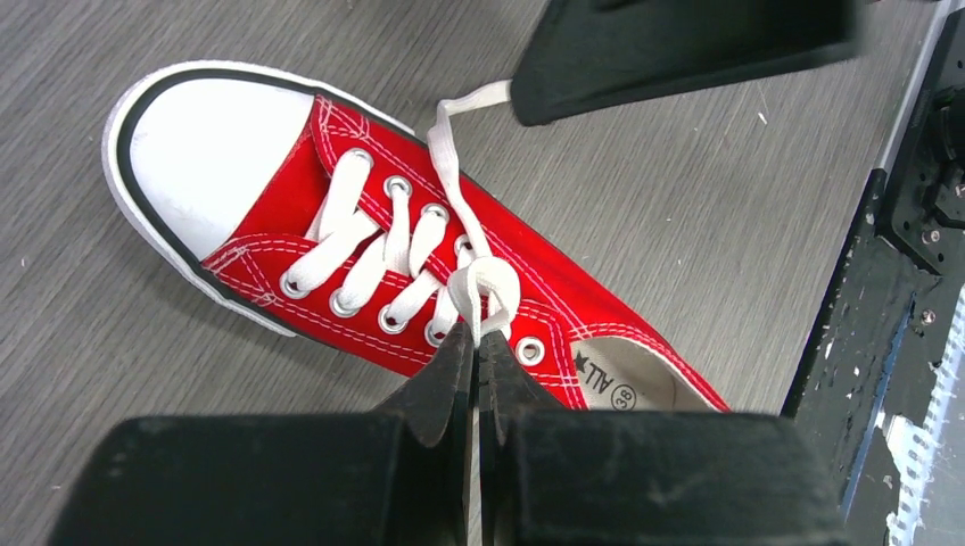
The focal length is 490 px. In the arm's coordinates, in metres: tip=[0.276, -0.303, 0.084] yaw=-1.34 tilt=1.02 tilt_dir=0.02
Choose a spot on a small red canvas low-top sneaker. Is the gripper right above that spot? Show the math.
Small red canvas low-top sneaker: at (320, 216)
Spot straight below the gripper: (422, 332)
Error right in the picture ≈ -0.044 m
Error up in the picture ≈ 0.039 m
Picture right, in the arm's axes = (cos(yaw), sin(yaw)) = (cos(-1.34), sin(-1.34)) = (0.229, -0.973)
Picture up, in the arm's axes = (-sin(yaw), cos(yaw)) = (0.973, 0.229)
Move = error right · picture right + error up · picture up = -0.044 · (0.229, -0.973) + 0.039 · (0.973, 0.229) = (0.028, 0.052) m
Target = tip + move = (0.276, -0.303) + (0.028, 0.052) = (0.304, -0.251) m
Distance to move = √(0.028² + 0.052²) = 0.059 m
Lined up (within 0.02 m)? 0.059 ≥ 0.02, so no
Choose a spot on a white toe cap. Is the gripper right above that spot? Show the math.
White toe cap: at (219, 127)
Spot straight below the gripper: (422, 332)
Error right in the picture ≈ -0.076 m
Error up in the picture ≈ 0.063 m
Picture right, in the arm's axes = (cos(yaw), sin(yaw)) = (cos(-1.34), sin(-1.34)) = (0.229, -0.973)
Picture up, in the arm's axes = (-sin(yaw), cos(yaw)) = (0.973, 0.229)
Move = error right · picture right + error up · picture up = -0.076 · (0.229, -0.973) + 0.063 · (0.973, 0.229) = (0.044, 0.088) m
Target = tip + move = (0.276, -0.303) + (0.044, 0.088) = (0.320, -0.215) m
Distance to move = √(0.044² + 0.088²) = 0.098 m
Lined up (within 0.02 m)? 0.098 ≥ 0.02, so no
